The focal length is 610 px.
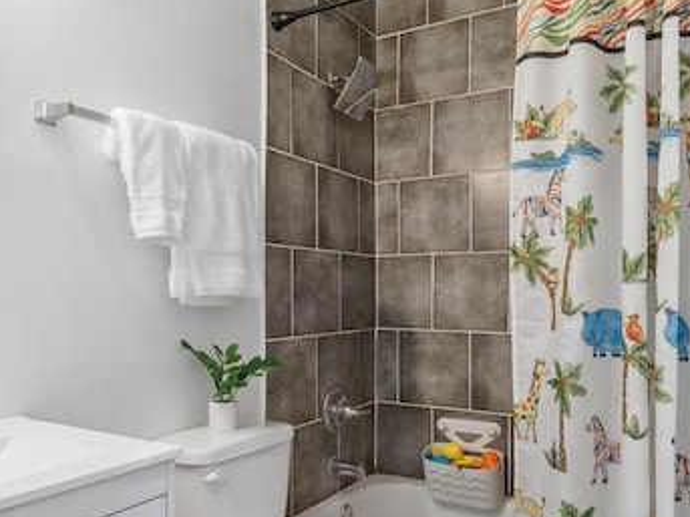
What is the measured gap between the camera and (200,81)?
6.08 feet

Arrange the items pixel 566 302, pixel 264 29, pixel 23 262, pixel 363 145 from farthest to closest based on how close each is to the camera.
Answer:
pixel 363 145 > pixel 264 29 > pixel 566 302 > pixel 23 262

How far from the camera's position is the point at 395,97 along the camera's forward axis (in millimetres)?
2680

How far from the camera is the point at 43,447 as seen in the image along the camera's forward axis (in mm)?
1085

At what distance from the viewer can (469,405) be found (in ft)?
7.89

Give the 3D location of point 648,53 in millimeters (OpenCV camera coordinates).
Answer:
(769, -511, 1621)

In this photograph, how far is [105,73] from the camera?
1557 mm

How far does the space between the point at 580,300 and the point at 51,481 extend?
1.27 metres

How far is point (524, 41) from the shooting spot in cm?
174

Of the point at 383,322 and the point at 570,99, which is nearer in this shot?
the point at 570,99

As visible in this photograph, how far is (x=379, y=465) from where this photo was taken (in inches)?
101

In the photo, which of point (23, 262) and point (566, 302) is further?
point (566, 302)

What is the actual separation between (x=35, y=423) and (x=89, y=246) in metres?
0.45

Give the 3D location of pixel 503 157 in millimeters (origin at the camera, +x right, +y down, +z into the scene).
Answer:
(611, -376, 2412)

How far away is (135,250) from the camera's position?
62.8 inches

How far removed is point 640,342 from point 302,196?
1232 mm

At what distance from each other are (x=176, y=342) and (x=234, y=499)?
0.47 meters

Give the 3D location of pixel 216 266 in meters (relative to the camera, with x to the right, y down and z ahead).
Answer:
(-0.35, 0.03, 1.63)

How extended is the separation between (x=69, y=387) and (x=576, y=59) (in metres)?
1.50

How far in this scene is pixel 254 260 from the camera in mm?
1727

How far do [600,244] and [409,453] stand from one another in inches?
51.9

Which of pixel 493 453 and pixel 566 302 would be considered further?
pixel 493 453

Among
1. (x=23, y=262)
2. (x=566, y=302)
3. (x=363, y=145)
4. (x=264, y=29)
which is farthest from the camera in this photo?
(x=363, y=145)
